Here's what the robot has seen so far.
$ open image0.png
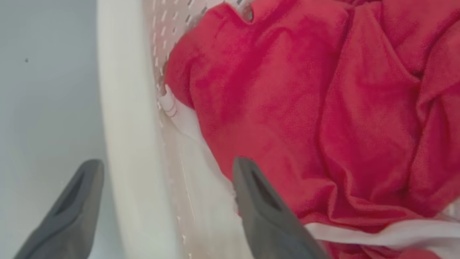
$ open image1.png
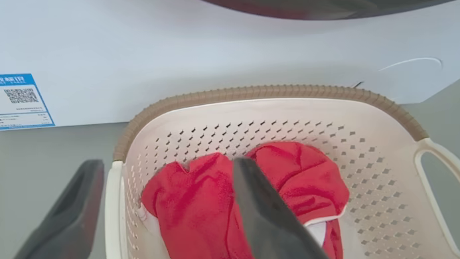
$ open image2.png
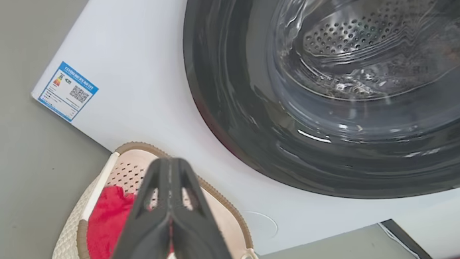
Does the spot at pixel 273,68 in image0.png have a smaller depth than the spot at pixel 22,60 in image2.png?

yep

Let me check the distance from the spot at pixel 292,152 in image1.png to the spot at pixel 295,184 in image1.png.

4.5cm

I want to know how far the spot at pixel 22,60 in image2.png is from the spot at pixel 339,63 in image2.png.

53.1cm

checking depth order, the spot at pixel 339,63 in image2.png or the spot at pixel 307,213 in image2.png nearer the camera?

the spot at pixel 339,63 in image2.png

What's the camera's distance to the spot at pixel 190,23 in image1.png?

26.5cm

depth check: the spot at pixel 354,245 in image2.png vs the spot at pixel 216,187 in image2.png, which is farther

the spot at pixel 354,245 in image2.png

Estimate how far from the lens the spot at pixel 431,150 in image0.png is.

18.0cm

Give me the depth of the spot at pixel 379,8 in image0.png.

19.5cm

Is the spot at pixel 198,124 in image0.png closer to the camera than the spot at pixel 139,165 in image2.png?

yep

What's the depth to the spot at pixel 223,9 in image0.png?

19.6cm

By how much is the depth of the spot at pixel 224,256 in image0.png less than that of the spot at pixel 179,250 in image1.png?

12.8cm

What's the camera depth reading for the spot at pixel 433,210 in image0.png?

18.1cm

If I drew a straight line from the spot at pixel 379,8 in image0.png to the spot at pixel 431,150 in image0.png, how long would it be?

8.2cm

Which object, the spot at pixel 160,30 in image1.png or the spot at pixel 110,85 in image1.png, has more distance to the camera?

the spot at pixel 110,85 in image1.png

